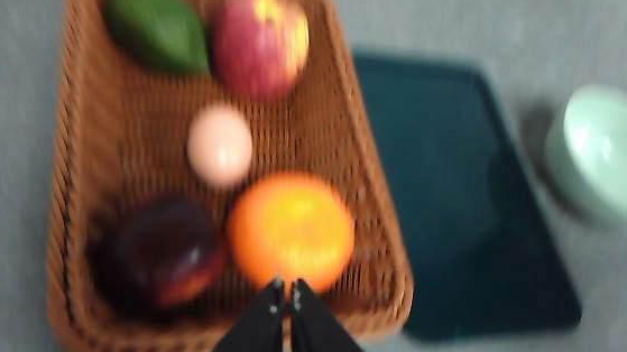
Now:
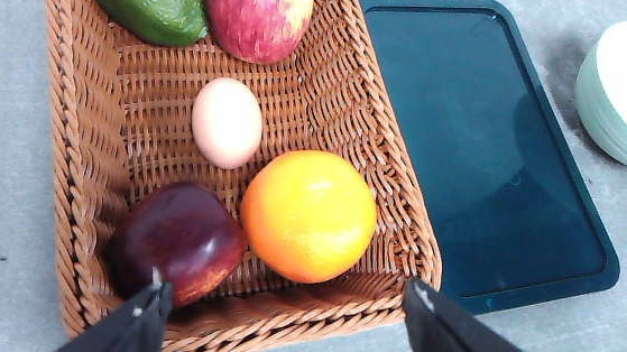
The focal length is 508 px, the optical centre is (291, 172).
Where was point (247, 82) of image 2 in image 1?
[241, 111]
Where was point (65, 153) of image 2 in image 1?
[66, 155]
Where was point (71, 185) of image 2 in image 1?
[68, 186]
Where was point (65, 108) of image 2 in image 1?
[70, 116]
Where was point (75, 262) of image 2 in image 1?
[66, 258]
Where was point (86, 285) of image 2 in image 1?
[74, 280]
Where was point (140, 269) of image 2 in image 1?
[126, 270]
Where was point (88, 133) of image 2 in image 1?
[88, 142]
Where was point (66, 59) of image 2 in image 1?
[76, 74]
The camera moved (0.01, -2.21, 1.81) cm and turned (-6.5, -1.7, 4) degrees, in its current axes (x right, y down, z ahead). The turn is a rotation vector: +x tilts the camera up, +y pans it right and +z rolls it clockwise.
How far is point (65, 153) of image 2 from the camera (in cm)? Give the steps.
Match in image 1: (66, 155)
Lens distortion: small
Corrected for the turn = (66, 155) rotated by (6.5, 1.7, -4) degrees = (79, 113)
Shift in y = 113 - 153 = -40 px
Pixels from centre = 113 - 172 = -59 px
Depth = (focal length * move down - pixels from centre * move ahead) / shift = (508 * (-2.21) - (-59) * 1.81) / (-40) = (-1122.68 - (-106.79)) / (-40) = -1015.89 / (-40) = 25.4 cm
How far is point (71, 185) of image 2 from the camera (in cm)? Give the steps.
Match in image 1: (68, 186)
Lens distortion: small
Corrected for the turn = (68, 186) rotated by (6.5, 1.7, -4) degrees = (85, 143)
Shift in y = 143 - 185 = -42 px
Pixels from centre = 143 - 172 = -29 px
Depth = (focal length * move down - pixels from centre * move ahead) / shift = (508 * (-2.21) - (-29) * 1.81) / (-42) = (-1122.68 - (-52.49)) / (-42) = -1070.19 / (-42) = 25.5 cm
